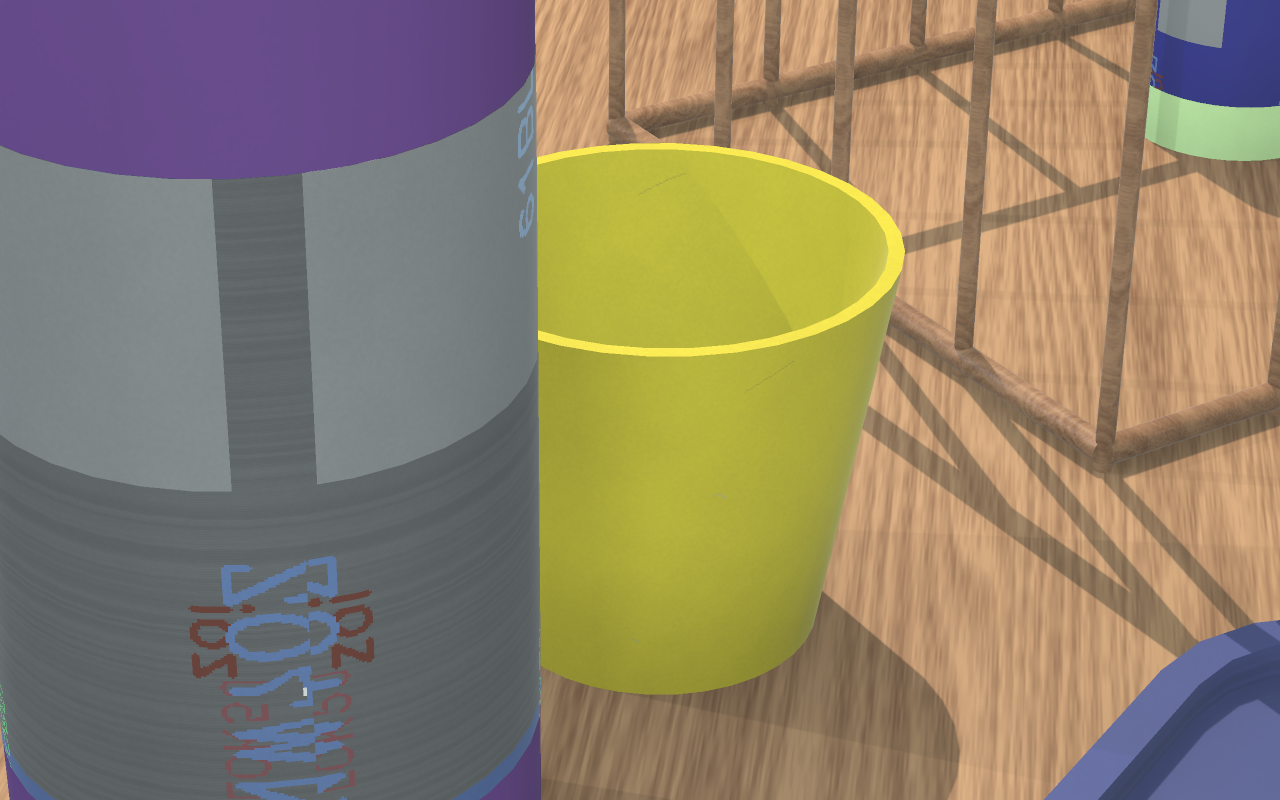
the cup located at (699,439) depth value (millimeters): 539
camera-to-surface at (777,471) distance (millimeters): 551
the surface at (731,330) distance from the surface at (627,145) (millimeters): 43
depth to the surface at (1066,713) (millimeters): 573
depth to the surface at (627,145) (millimeters): 604
farther from viewpoint the surface at (551,479) vs the surface at (79,142): surface at (551,479)
